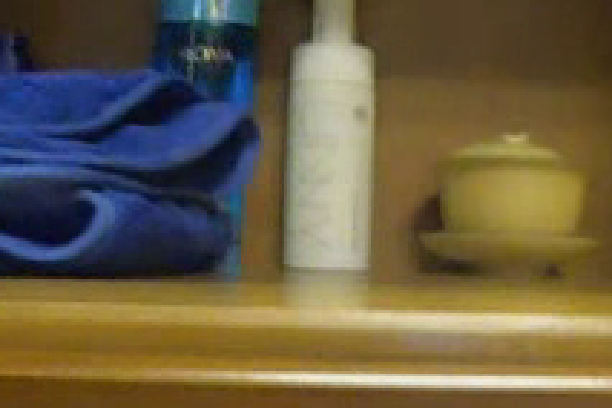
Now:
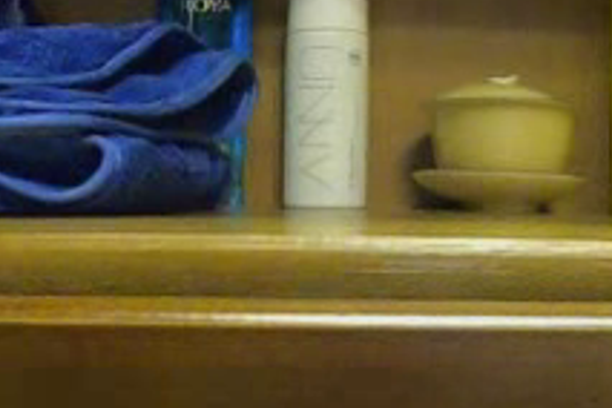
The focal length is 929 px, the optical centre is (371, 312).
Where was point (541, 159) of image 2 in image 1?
[553, 221]
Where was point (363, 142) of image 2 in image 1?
[367, 201]
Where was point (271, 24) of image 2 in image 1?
[274, 76]
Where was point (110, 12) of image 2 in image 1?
[106, 59]
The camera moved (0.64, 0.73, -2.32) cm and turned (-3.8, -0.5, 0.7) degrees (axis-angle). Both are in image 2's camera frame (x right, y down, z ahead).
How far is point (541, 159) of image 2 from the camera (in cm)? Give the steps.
Match in image 1: (553, 221)
Lens distortion: too large to triangulate
Depth: about 53.2 cm
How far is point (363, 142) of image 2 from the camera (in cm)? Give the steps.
Match in image 1: (367, 201)
Lens distortion: too large to triangulate
Depth: about 57.4 cm
